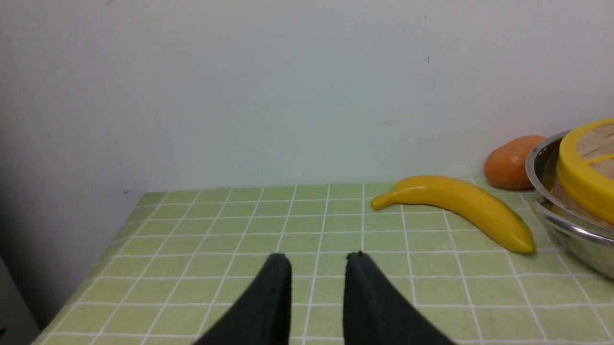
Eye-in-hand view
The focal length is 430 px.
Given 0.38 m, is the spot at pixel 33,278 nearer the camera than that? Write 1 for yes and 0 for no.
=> 0
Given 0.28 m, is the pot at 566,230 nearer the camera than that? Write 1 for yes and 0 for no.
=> 0
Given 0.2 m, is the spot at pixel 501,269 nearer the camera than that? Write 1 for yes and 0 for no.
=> 0
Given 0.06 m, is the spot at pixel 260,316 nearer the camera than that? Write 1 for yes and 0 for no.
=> 0
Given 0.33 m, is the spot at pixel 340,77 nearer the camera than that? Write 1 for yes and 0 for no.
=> 0
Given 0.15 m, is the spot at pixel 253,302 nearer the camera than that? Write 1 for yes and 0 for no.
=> 1
